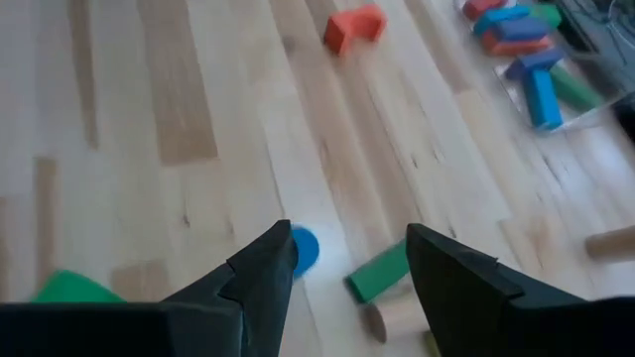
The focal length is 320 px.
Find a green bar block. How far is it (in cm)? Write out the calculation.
Position in the image: (380, 273)
Edge pixels: (373, 259), (391, 285)
Size in the image = sqrt((391 - 373)^2 + (285 - 259)^2) = 32 px
Real size ≈ 2.4 cm
Distance = focal length * real size / size in the image = 320 * 2.4 / 32 = 24.0 cm
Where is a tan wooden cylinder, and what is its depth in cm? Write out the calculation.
Position in the image: (609, 246)
Edge pixels: (609, 233), (612, 261)
Size in the image = sqrt((612 - 609)^2 + (261 - 233)^2) = 28 px
Real size ≈ 2.7 cm
Distance = focal length * real size / size in the image = 320 * 2.7 / 28 = 30.9 cm
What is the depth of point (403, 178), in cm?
30.9
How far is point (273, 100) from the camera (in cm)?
31.3
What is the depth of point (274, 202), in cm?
27.3
